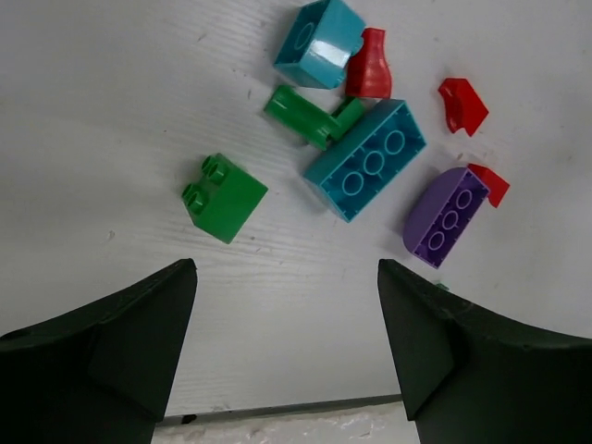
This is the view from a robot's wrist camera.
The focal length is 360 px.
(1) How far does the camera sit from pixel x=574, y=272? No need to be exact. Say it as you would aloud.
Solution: Thirty-eight centimetres
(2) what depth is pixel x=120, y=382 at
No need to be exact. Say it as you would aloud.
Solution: Nine centimetres
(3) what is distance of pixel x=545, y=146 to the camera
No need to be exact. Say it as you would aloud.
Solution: Twenty-eight centimetres
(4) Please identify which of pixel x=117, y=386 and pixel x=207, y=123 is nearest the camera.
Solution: Pixel x=117, y=386
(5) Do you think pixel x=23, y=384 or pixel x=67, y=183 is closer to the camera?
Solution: Pixel x=23, y=384
